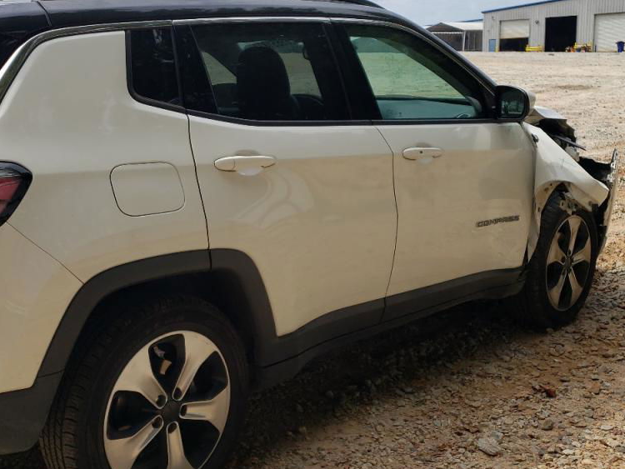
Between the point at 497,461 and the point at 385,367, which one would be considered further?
the point at 385,367

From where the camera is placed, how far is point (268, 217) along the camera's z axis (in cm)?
306

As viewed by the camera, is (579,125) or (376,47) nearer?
(376,47)

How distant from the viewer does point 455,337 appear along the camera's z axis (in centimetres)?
489

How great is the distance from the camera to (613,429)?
379cm

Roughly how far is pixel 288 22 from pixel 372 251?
1.03 m

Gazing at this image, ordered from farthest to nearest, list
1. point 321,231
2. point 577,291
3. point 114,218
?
point 577,291 → point 321,231 → point 114,218

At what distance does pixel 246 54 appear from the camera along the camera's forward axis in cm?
321

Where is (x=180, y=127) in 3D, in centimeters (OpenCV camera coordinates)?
(-46, -37, 283)

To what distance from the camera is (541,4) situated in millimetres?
77403

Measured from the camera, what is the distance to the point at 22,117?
2.43m

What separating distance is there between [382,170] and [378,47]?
0.66m

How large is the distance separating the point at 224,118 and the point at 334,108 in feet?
2.10

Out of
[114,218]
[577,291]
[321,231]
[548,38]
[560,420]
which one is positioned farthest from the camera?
[548,38]

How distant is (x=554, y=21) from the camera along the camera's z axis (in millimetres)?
76320

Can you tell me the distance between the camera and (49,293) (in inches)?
96.0

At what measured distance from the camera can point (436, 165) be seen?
12.6ft

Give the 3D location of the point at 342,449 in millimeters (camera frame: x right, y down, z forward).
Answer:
(123, 919, 3574)

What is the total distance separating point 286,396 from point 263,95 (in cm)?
159

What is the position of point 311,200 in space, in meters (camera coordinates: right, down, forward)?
(-0.01, -0.13, 3.24)

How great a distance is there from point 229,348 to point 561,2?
78.3 metres

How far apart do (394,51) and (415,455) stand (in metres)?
1.86

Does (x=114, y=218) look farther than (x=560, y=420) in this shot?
No
